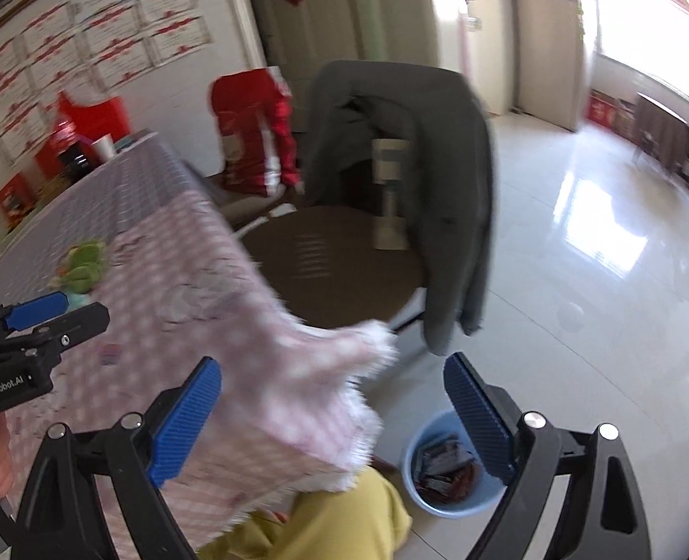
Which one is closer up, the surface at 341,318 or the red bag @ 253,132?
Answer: The surface at 341,318.
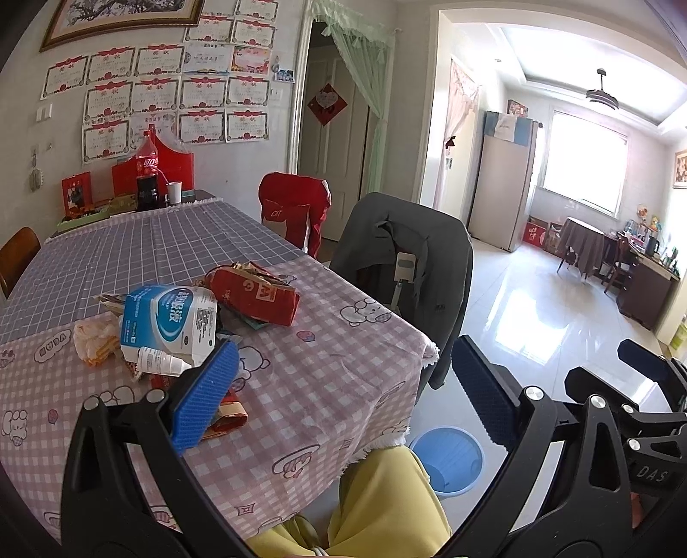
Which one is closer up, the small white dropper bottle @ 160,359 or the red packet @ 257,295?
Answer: The small white dropper bottle.
